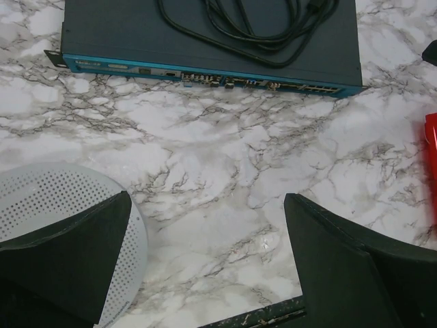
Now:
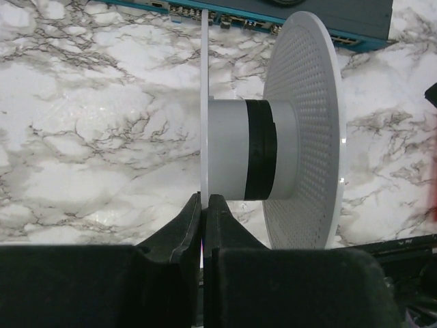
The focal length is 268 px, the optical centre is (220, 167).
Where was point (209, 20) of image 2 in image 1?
[216, 82]
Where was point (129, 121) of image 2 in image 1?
[150, 176]
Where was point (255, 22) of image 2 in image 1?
[255, 81]
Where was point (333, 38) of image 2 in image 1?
[318, 88]
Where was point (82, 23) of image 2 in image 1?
[104, 94]
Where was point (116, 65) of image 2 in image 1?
[136, 127]
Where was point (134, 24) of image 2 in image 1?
[150, 91]
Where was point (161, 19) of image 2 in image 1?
[173, 85]
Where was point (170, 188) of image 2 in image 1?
[194, 236]
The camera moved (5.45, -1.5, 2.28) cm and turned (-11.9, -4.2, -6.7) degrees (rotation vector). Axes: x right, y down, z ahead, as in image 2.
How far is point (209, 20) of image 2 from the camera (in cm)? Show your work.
Same point in image 1: (216, 82)
Lens distortion: small
Corrected for the turn = (216, 82) rotated by (11.9, 4.2, 6.7) degrees = (251, 16)
Parallax in x = 251 - 209 = 42 px
Pixels from centre = 251 - 220 = 31 px
Depth = (focal length * move right - pixels from centre * move ahead) / parallax = (268 * 5.45 - 31 * 2.28) / 42 = (1460.6 - 70.68) / 42 = 1389.92 / 42 = 33.1 cm
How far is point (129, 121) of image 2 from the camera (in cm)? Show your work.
Same point in image 1: (150, 176)
Lens distortion: small
Corrected for the turn = (150, 176) rotated by (11.9, 4.2, 6.7) degrees = (172, 113)
Parallax in x = 172 - 129 = 43 px
Pixels from centre = 172 - 220 = -48 px
Depth = (focal length * move right - pixels from centre * move ahead) / parallax = (268 * 5.45 - (-48) * 2.28) / 43 = (1460.6 - (-109.44)) / 43 = 1570.04 / 43 = 36.5 cm
